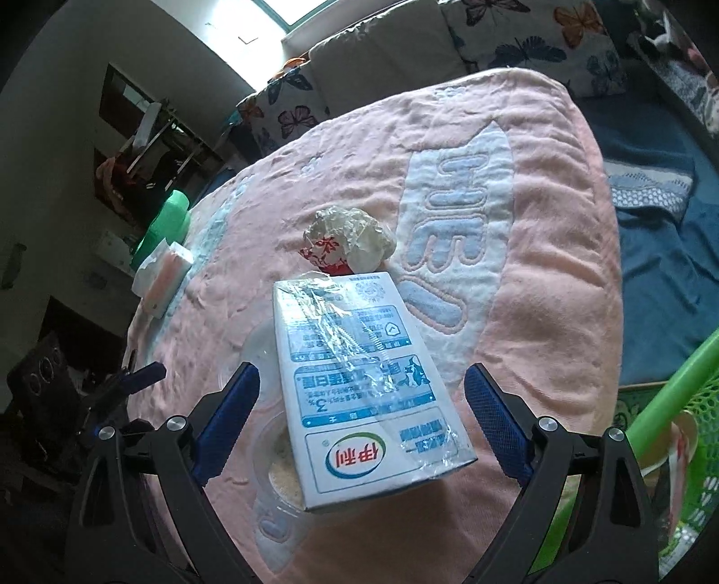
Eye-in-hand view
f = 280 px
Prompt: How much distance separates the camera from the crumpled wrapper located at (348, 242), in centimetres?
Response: Approximately 16.5 cm.

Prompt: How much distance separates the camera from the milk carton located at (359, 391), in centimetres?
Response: Approximately 9.8 cm.

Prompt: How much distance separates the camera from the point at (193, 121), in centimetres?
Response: Approximately 146.4 cm.

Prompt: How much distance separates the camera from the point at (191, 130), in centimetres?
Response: Approximately 154.7 cm.

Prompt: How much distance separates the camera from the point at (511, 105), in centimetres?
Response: Approximately 19.8 cm.

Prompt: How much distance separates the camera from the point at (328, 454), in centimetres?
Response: Approximately 7.9 cm.

